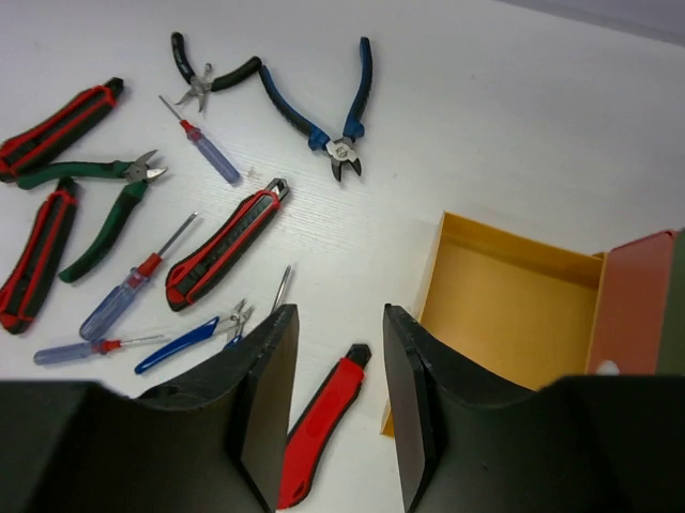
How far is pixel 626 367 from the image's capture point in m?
0.254

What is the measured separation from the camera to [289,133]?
1.396 ft

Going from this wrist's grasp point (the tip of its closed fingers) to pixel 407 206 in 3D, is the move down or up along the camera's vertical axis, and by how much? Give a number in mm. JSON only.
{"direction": "up", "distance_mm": 67}

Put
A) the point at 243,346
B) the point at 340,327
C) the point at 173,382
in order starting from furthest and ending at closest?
the point at 340,327
the point at 243,346
the point at 173,382

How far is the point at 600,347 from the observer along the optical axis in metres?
0.289

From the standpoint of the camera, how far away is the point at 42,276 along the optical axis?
40.4 centimetres

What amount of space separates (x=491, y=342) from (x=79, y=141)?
459mm

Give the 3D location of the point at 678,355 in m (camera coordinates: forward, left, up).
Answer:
(0.215, -0.175, -0.052)

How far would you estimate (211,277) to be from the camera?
392 millimetres

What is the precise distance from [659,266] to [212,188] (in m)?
0.369

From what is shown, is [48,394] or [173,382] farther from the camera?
[173,382]

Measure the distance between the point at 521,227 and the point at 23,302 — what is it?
47.9cm

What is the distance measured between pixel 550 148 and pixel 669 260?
7.78 inches

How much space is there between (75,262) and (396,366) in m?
0.399

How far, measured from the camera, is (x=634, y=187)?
395 millimetres

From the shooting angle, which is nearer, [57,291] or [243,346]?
[243,346]

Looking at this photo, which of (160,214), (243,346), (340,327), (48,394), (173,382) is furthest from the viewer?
(160,214)

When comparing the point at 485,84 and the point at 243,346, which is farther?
the point at 485,84

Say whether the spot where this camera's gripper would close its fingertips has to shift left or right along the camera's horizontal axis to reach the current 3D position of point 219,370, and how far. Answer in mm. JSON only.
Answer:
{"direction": "left", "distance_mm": 25}

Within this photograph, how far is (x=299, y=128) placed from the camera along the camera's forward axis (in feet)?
1.369

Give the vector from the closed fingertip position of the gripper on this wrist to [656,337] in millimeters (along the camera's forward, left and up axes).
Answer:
(86, -179, -26)

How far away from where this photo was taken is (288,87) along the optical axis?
0.434 m

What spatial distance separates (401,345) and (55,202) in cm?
43.8

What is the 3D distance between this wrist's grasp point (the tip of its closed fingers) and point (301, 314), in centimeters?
25.2

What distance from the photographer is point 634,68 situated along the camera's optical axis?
1.356 feet

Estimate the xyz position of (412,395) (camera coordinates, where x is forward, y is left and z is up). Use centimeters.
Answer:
(8.4, -1.5, -2.8)

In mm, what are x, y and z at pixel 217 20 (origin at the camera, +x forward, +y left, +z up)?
(452, 131, 253)
